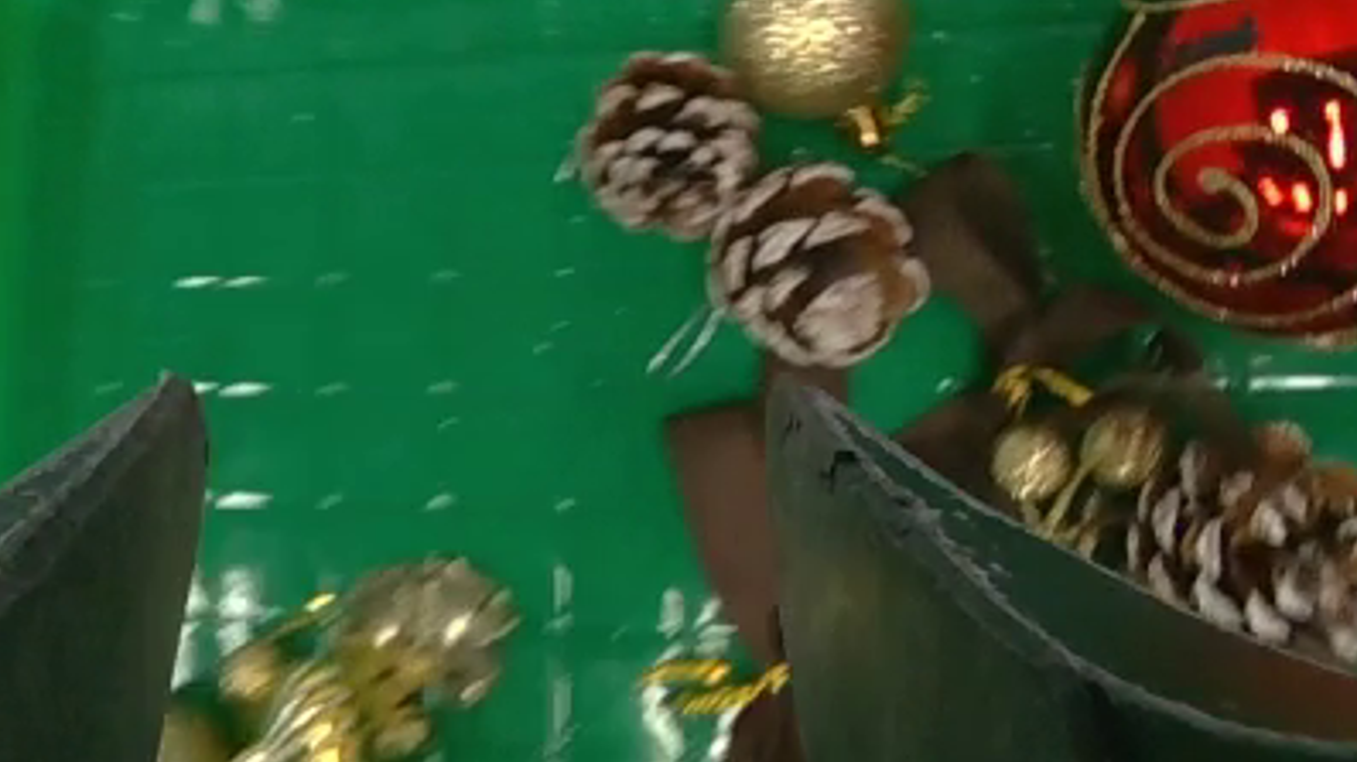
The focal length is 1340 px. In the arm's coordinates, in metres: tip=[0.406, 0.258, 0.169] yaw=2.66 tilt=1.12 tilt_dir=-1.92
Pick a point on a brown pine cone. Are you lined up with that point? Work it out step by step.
Brown pine cone: at (668, 155)
Where the gripper would land if lowered straight down: (667, 479)
Gap right in the image ≈ 0.005 m
Gap up in the image ≈ 0.061 m
Image right, in the arm's axes = (cos(yaw), sin(yaw)) = (cos(2.66), sin(2.66)) = (-0.886, 0.463)
Image up, in the arm's axes = (-sin(yaw), cos(yaw)) = (-0.463, -0.886)
Move = gap right * image right + gap up * image up = 0.005 * (-0.886, 0.463) + 0.061 * (-0.463, -0.886) = (-0.033, -0.052) m
New position = tip + move = (0.406, 0.258) + (-0.033, -0.052) = (0.373, 0.206) m
Length of the move = sqrt((-0.033)^2 + (-0.052)^2) = 0.062 m
Lined up (within 0.02 m)? 0.062 >= 0.02, so no
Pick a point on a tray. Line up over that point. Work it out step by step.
Tray: at (203, 76)
Where the gripper would land if lowered straight down: (667, 479)
Gap right in the image ≈ -0.112 m
Gap up in the image ≈ 0.098 m
Image right, in the arm's axes = (cos(yaw), sin(yaw)) = (cos(2.66), sin(2.66)) = (-0.886, 0.463)
Image up, in the arm's axes = (-sin(yaw), cos(yaw)) = (-0.463, -0.886)
Move = gap right * image right + gap up * image up = -0.112 * (-0.886, 0.463) + 0.098 * (-0.463, -0.886) = (0.054, -0.139) m
New position = tip + move = (0.406, 0.258) + (0.054, -0.139) = (0.460, 0.119) m
Length of the move = sqrt(0.054^2 + (-0.139)^2) = 0.149 m
Lined up before the move (within 0.02 m)? 0.149 >= 0.02, so no
